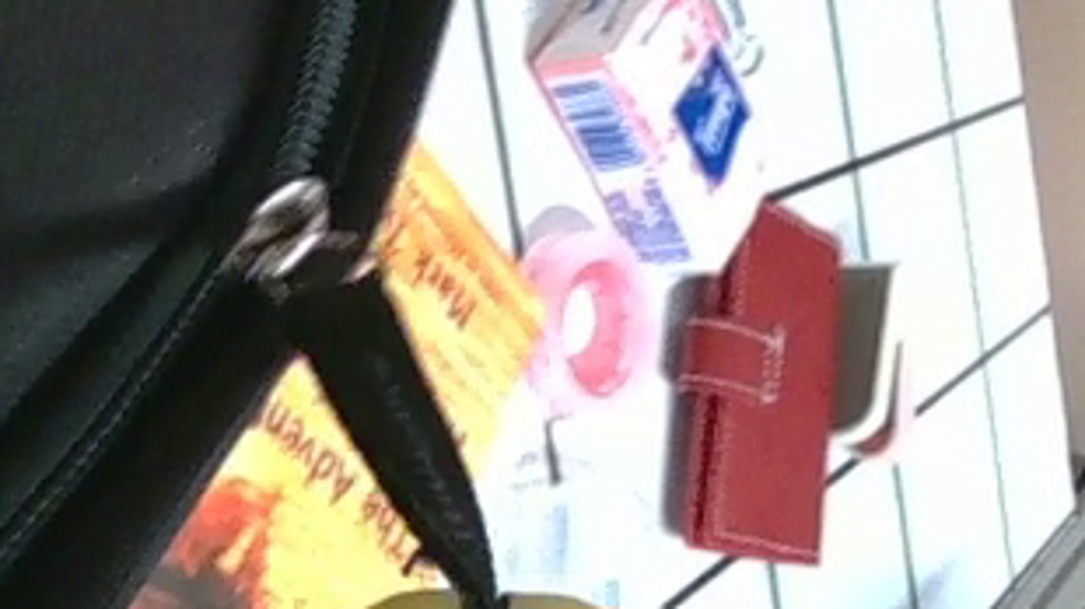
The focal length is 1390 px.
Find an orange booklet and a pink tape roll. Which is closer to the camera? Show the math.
Orange booklet: pixel (292, 544), depth ≈ 25.8 cm
Pink tape roll: pixel (600, 330), depth ≈ 35.5 cm
Comparison: 25.8 < 35.5
Answer: orange booklet
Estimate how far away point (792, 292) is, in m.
0.425
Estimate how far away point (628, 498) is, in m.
0.379
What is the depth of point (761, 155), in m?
0.391
